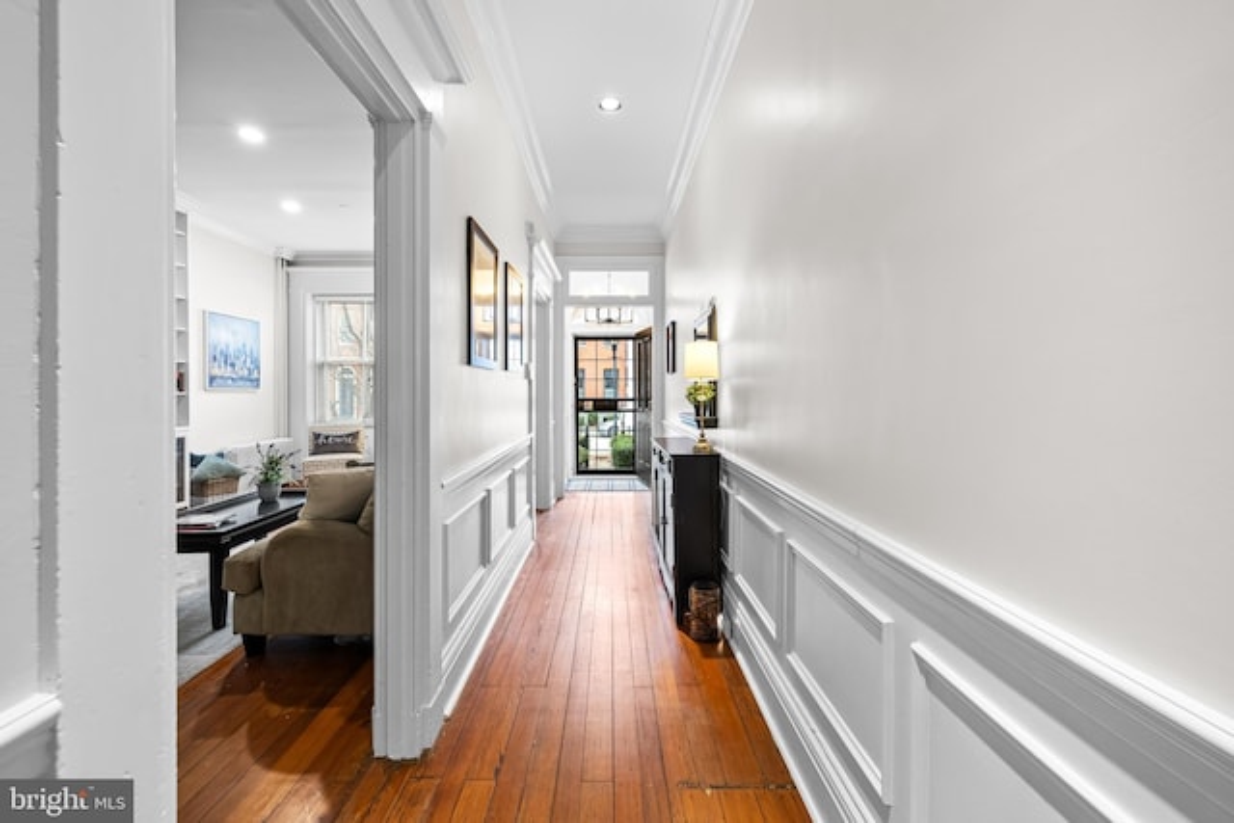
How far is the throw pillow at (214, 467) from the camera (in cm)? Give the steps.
Opposite edges: (191, 473), (244, 470)
Actual span ≈ 37.4 cm
Span in the image = √((244 - 191)² + (473 - 470)²) = 53 px
Focal length ≈ 640 px
Depth = focal length · actual span / span in the image = 640 · 37.4 / 53 = 451.6 cm
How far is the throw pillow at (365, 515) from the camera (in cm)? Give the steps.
Opposite edges: (372, 495), (371, 534)
Actual span ≈ 17.0 cm
Span in the image = √((372 - 371)² + (534 - 495)²) = 39 px
Depth = focal length · actual span / span in the image = 640 · 17.0 / 39 = 279.0 cm
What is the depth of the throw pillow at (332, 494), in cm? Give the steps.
Opposite edges: (305, 494), (372, 494)
Actual span ≈ 30.3 cm
Span in the image = 372 - 305 = 67 px
Depth = focal length · actual span / span in the image = 640 · 30.3 / 67 = 289.4 cm
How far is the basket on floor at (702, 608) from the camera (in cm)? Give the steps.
Opposite edges: (704, 581), (700, 643)
Actual span ≈ 29.2 cm
Span in the image = √((704 - 700)² + (643 - 581)²) = 62 px
Depth = focal length · actual span / span in the image = 640 · 29.2 / 62 = 301.4 cm
